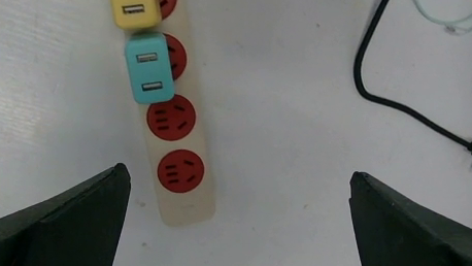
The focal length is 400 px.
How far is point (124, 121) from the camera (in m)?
0.328
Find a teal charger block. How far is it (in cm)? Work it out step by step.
Pixel: (147, 56)
Edges: (143, 34), (155, 102)
Size in pixels = √((155 - 143)² + (102 - 34)²) = 69 px
Real size ≈ 4.3 cm
Distance from the camera = focal length × real size / size in pixels = 400 × 4.3 / 69 = 24.9 cm
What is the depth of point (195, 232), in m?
0.377
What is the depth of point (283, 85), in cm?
37.2
